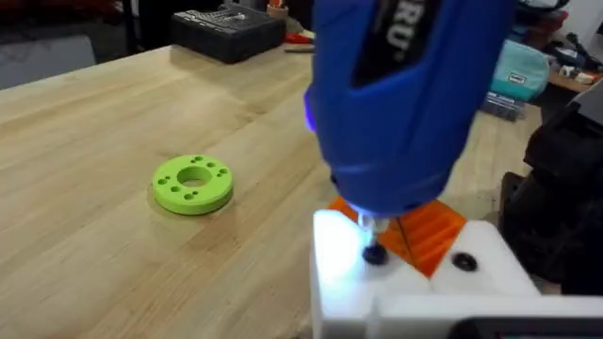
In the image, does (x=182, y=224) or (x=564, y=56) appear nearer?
(x=182, y=224)

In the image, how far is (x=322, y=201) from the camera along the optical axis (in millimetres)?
424

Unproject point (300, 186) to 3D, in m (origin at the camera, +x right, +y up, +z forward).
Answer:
(0.002, -0.018, 0.441)

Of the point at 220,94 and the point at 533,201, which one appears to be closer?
the point at 533,201

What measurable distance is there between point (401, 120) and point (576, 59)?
1664mm

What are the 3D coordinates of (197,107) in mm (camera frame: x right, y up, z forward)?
(-165, 106, 557)

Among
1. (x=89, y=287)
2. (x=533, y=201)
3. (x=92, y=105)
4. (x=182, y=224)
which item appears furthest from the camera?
(x=92, y=105)

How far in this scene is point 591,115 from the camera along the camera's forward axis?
0.332m

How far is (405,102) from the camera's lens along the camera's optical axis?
9.7cm

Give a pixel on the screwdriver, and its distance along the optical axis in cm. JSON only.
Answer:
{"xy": [405, 94], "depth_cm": 9.7}

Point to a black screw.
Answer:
[374,254]

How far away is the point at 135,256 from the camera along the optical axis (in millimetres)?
321

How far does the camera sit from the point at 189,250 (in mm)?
336

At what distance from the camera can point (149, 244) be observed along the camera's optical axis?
334 mm

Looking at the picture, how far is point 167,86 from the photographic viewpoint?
0.598 m

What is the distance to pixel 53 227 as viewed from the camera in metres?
0.331

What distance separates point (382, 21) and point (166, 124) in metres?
0.465

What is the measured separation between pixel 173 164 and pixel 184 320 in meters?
0.186

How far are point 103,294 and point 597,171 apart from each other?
471 millimetres

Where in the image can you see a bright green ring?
(193, 184)
